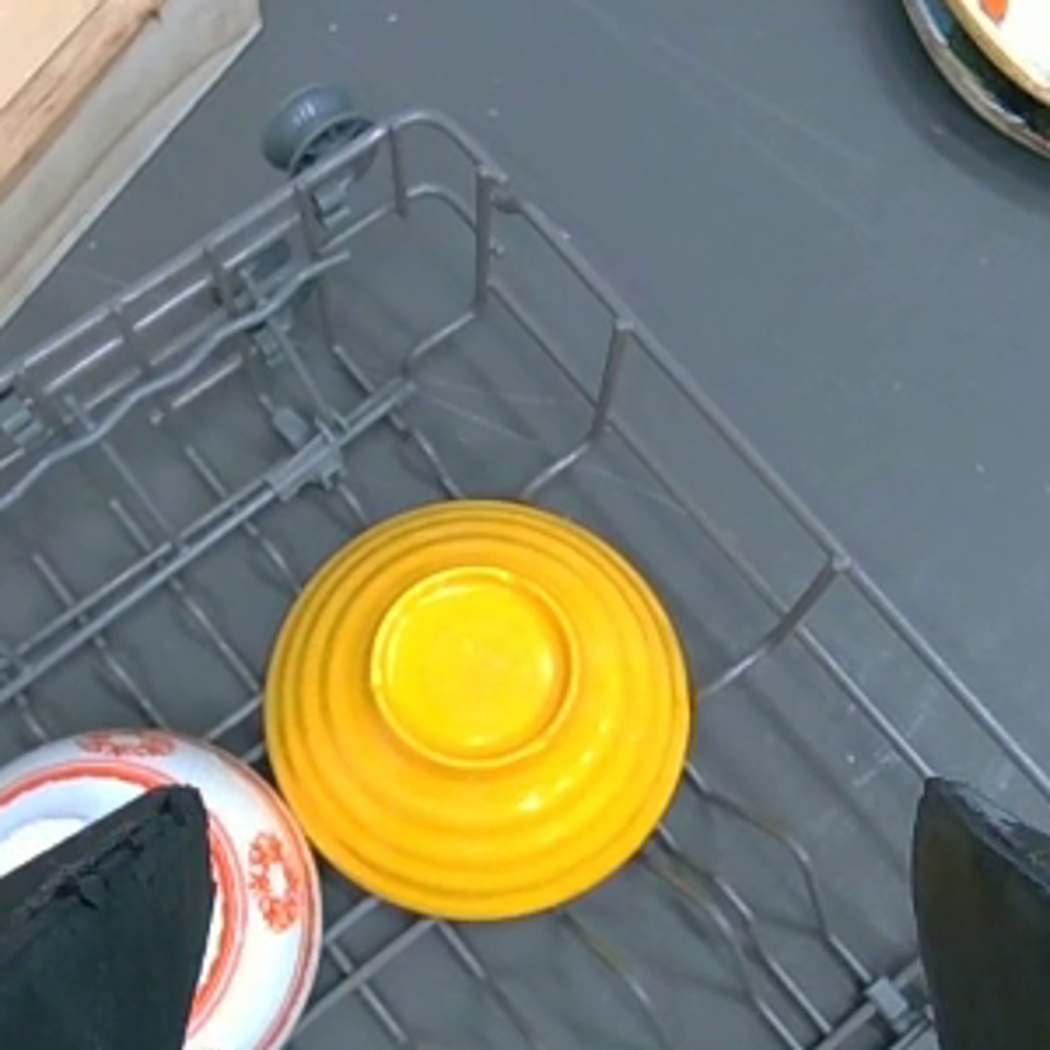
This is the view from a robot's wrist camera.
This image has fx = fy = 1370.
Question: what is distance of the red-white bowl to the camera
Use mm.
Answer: The red-white bowl sits 356 millimeters from the camera.

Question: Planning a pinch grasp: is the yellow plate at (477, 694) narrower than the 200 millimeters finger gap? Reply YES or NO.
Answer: YES.

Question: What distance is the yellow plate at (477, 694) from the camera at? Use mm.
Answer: The depth of the yellow plate at (477, 694) is 365 millimeters.

